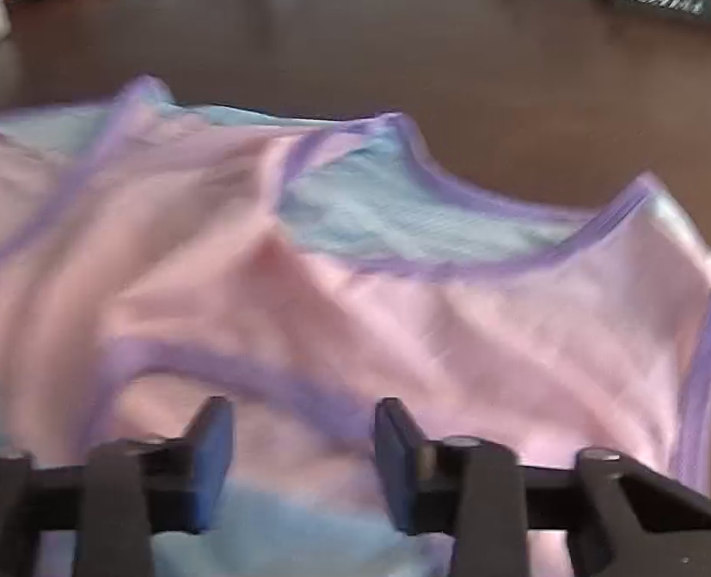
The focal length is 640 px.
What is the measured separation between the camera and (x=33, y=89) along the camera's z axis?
465 mm

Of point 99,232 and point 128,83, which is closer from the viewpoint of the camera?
point 99,232

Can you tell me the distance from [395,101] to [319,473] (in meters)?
0.266

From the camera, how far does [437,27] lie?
1.578ft

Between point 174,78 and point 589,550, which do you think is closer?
point 589,550

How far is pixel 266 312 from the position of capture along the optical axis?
23.0 cm

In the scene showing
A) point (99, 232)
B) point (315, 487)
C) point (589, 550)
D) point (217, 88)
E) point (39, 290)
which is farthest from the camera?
point (217, 88)

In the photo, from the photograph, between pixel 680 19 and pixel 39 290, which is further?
pixel 680 19

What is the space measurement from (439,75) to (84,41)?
0.356 meters

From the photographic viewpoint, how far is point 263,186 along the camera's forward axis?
0.286 meters

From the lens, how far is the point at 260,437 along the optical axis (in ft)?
0.644

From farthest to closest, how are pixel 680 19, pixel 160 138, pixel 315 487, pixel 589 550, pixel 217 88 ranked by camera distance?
1. pixel 680 19
2. pixel 217 88
3. pixel 160 138
4. pixel 315 487
5. pixel 589 550

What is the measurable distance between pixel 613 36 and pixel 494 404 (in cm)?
39.3

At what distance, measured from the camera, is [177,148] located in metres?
0.330

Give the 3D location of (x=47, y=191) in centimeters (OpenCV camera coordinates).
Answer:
(-17.0, -5.3, 32.3)

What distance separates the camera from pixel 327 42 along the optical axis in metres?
0.471

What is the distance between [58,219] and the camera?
29.6 cm

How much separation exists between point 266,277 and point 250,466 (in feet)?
0.256

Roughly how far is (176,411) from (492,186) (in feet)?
0.615

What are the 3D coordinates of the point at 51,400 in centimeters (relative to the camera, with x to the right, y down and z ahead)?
(-10.7, 4.1, 20.6)

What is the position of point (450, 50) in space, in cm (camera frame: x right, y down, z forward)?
(7.1, -17.4, 44.3)

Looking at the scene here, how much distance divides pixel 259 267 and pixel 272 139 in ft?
0.363

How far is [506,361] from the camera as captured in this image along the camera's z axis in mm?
211
